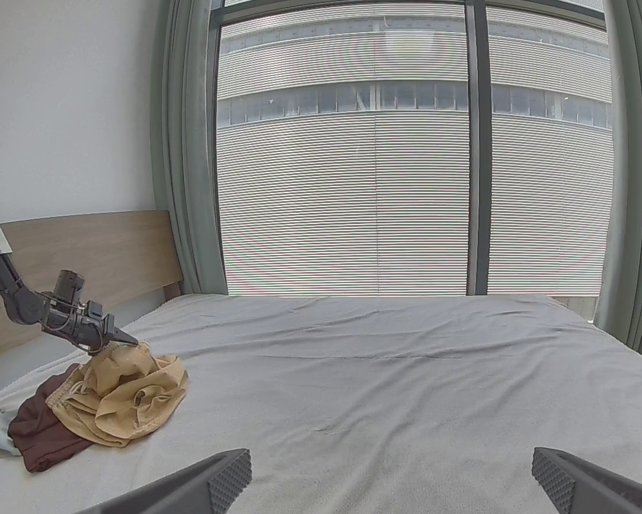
In this picture, how far from the camera is the spot at column 593, row 404 in feet? Digits only. 1.4
In this picture, how far from the camera is the spot at column 301, row 262 in feet? Digits only. 5.5
In this picture, how far from the camera is the spot at column 148, row 446 in feet? Digits only. 1.6
In this picture, how far from the camera is the spot at column 336, row 180 in feet? Digits only. 5.2
In this picture, how far from the camera is the spot at column 486, row 164 in feet? Digits only. 4.2
In this picture, how far from the camera is the spot at column 343, row 39 in feet? Digits only. 5.0
Give me the depth of the spot at column 495, row 171. Give it in feet. Digits only. 4.3
